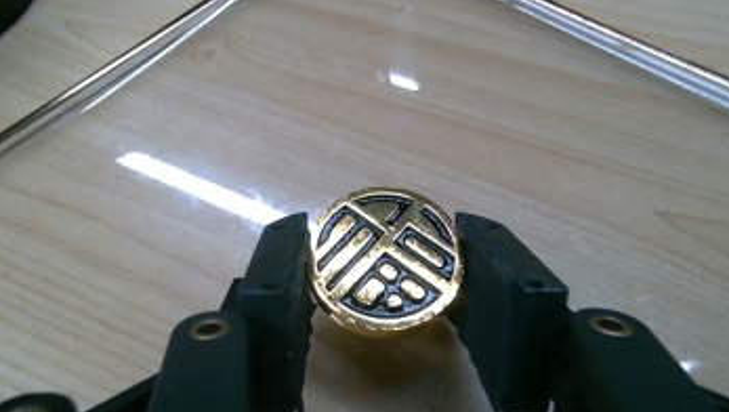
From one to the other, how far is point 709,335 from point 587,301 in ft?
0.097

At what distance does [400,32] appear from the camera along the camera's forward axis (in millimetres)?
174

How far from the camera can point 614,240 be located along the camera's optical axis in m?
0.131

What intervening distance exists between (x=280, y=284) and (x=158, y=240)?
0.072 meters

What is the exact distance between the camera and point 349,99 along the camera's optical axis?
15.7 centimetres

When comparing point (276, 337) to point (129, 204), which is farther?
point (129, 204)

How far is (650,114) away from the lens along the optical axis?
0.155m

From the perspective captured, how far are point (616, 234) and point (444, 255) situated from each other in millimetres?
72

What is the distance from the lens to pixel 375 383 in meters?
0.110

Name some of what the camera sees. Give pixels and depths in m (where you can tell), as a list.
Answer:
- round gold-and-black token (385, 257): 0.087 m
- clear tray (108, 68)

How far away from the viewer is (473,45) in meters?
0.171

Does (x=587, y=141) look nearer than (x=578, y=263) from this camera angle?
No

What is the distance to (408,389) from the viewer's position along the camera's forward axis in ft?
0.358

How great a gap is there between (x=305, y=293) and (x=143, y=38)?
0.141 m

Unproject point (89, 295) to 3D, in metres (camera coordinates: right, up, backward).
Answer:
(-0.075, -0.024, -0.119)

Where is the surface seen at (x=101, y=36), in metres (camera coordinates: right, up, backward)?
(-0.101, 0.065, -0.172)

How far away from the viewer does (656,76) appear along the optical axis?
16.3cm
